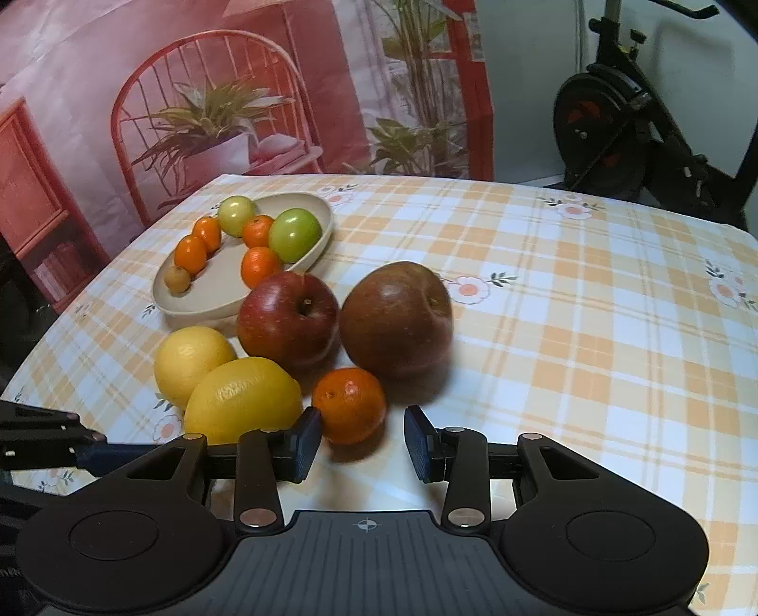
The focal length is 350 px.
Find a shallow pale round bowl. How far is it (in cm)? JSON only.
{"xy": [217, 294], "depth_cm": 31.0}
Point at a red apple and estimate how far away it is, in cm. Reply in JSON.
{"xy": [288, 317], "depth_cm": 19.7}
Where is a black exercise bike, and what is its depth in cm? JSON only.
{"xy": [619, 140], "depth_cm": 77.9}
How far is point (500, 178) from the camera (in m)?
1.257
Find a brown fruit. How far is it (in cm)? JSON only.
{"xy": [396, 317], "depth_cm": 17.1}
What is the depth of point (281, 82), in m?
0.582
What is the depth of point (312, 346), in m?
0.205
